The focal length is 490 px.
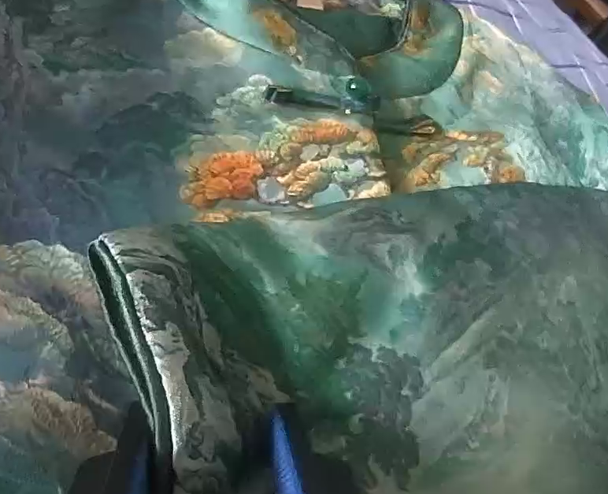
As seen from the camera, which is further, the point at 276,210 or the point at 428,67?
the point at 428,67

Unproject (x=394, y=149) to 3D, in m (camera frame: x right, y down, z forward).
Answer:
(0.037, -0.039, 0.190)

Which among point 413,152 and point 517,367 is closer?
point 517,367

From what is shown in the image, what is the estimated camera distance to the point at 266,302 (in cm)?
12.2

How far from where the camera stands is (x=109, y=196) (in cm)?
13.1

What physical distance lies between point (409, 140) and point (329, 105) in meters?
0.037

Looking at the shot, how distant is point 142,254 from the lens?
0.352 feet

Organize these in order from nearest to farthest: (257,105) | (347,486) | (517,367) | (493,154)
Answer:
(347,486)
(517,367)
(257,105)
(493,154)

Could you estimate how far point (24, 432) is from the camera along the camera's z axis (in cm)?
8.7

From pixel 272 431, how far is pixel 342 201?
7.9 centimetres

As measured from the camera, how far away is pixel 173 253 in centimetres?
11.3

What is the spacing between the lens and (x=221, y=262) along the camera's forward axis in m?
0.120

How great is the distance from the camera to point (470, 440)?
11.9cm

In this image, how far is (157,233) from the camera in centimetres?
11.6

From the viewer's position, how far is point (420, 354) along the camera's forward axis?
0.128 metres

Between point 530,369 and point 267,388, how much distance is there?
0.082 metres

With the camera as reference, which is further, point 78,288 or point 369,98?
point 369,98

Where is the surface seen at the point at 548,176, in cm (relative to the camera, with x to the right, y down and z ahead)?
(12.1, -3.6, 21.6)

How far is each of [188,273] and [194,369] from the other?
0.024 metres

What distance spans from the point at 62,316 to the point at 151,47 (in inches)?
4.41

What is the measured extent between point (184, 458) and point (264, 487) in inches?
0.82

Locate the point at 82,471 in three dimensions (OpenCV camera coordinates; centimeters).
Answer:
(-4.1, 4.3, 7.8)

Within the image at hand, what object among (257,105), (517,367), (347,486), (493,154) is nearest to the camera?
(347,486)
